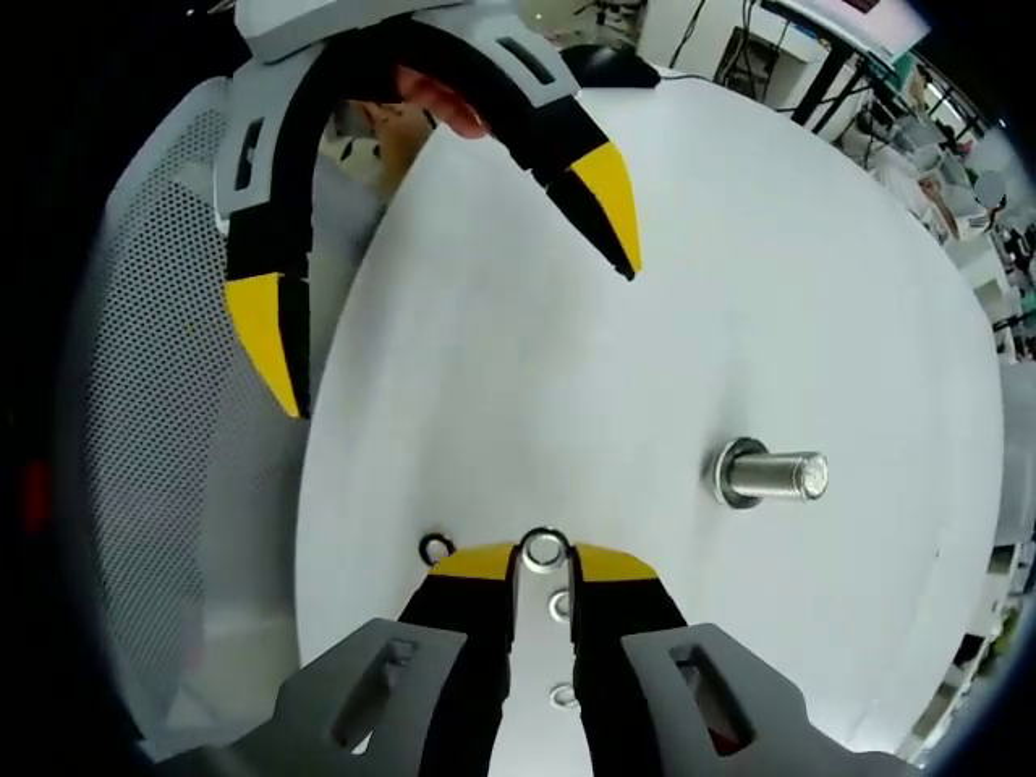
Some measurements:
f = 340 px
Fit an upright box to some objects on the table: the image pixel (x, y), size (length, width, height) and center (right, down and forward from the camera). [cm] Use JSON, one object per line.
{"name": "silver metal bolt", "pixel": [743, 473], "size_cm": [3.4, 2.7, 6.8], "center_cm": [10.4, 3.8, 11.9]}

